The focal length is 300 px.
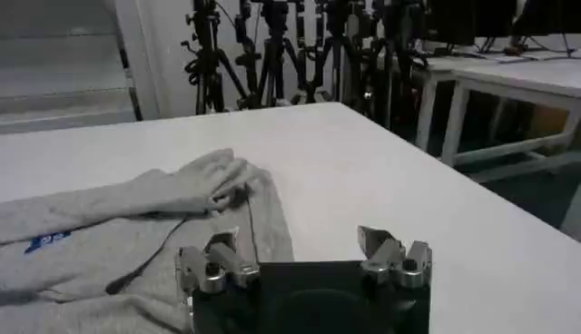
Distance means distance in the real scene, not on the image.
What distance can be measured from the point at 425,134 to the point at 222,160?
50.54 inches

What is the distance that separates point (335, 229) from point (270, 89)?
3.312 ft

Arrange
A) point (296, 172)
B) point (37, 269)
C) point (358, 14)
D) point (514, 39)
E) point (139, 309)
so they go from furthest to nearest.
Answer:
point (514, 39), point (358, 14), point (296, 172), point (37, 269), point (139, 309)

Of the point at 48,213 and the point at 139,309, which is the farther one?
the point at 48,213

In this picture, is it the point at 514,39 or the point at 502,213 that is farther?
the point at 514,39

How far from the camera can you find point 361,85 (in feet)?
4.111

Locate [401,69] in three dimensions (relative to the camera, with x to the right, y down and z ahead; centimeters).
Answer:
(45.1, -43.3, 125.6)

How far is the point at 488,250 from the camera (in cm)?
25.3

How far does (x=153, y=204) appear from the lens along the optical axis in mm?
301

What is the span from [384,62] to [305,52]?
1.160ft

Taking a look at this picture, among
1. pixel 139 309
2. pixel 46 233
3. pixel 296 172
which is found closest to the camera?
pixel 139 309

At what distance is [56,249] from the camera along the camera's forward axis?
0.866ft

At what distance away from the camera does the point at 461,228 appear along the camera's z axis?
0.920 ft

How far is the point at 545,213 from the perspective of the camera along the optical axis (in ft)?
4.159

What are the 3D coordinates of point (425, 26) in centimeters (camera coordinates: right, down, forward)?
(63.6, -70.7, 144.5)

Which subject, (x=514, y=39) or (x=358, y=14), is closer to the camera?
(x=358, y=14)

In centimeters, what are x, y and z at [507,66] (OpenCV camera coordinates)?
(83.2, -41.2, 115.8)

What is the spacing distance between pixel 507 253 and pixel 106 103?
1.198 metres

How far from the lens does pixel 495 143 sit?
2.024 meters

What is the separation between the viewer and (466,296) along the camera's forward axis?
8.33 inches

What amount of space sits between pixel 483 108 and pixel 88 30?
7.526 feet

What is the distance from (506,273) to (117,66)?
140.0cm

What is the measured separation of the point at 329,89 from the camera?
1.477m
